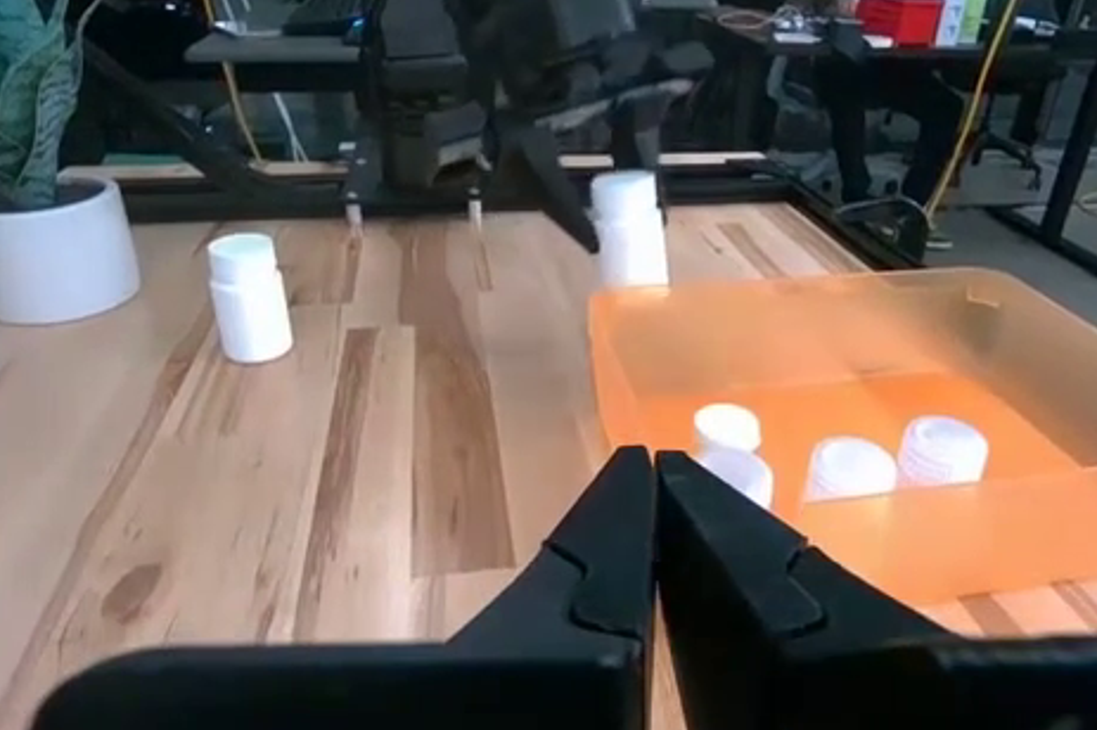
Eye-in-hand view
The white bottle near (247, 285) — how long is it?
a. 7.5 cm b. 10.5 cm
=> a. 7.5 cm
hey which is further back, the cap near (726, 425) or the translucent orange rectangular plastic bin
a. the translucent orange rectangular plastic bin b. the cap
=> a. the translucent orange rectangular plastic bin
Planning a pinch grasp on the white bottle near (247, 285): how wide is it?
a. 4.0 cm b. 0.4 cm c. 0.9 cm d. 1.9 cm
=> a. 4.0 cm
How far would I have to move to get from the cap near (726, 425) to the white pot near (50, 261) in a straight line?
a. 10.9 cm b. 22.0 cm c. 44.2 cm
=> c. 44.2 cm
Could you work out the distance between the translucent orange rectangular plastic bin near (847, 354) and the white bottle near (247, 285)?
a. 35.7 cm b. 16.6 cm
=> a. 35.7 cm
